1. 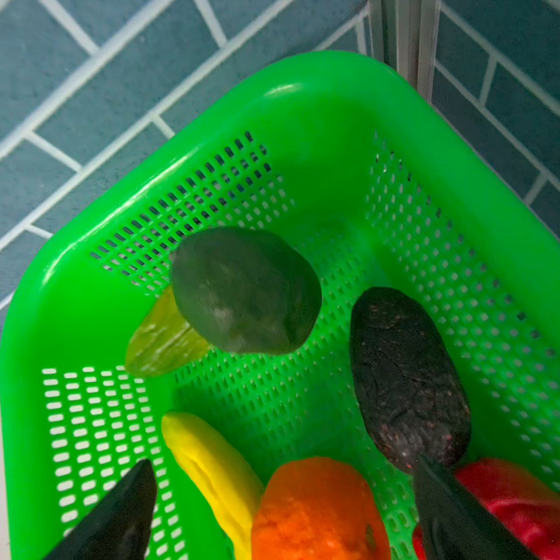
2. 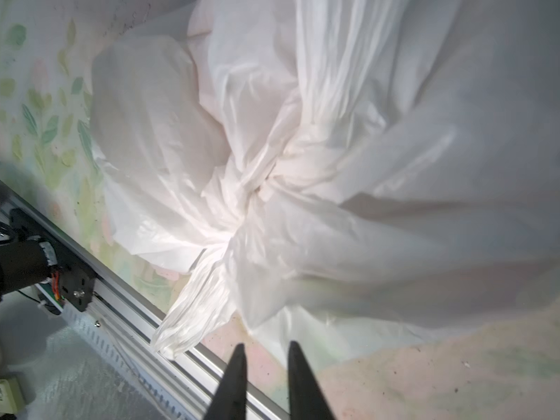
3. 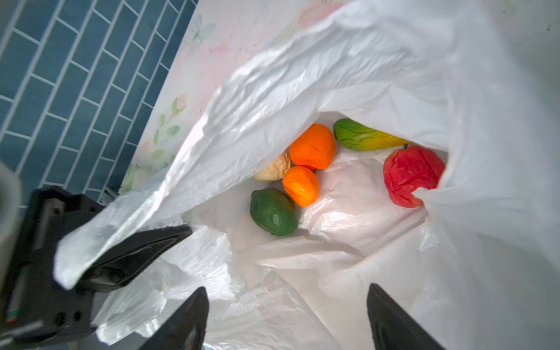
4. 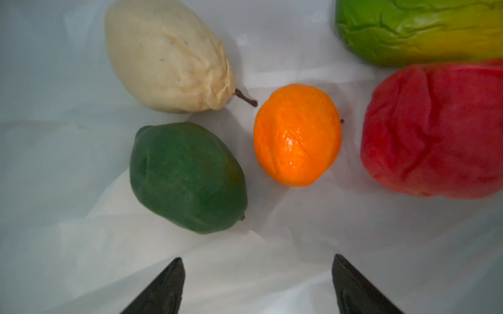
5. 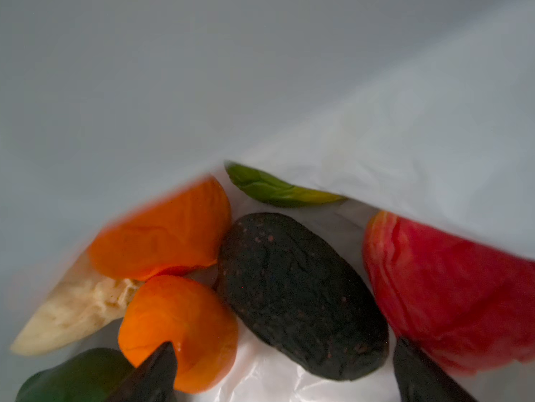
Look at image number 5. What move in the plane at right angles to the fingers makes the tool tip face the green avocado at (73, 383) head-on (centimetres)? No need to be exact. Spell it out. ten centimetres left, then four centimetres down
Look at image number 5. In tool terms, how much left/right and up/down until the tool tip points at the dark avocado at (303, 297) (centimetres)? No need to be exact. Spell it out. one centimetre right, then one centimetre up
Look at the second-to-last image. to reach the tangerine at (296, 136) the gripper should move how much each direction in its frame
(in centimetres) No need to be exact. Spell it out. two centimetres right, then six centimetres up, then three centimetres forward
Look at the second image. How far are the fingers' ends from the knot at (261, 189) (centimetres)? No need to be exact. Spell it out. seven centimetres
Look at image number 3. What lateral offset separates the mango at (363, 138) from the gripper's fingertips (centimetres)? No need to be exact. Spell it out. twelve centimetres right
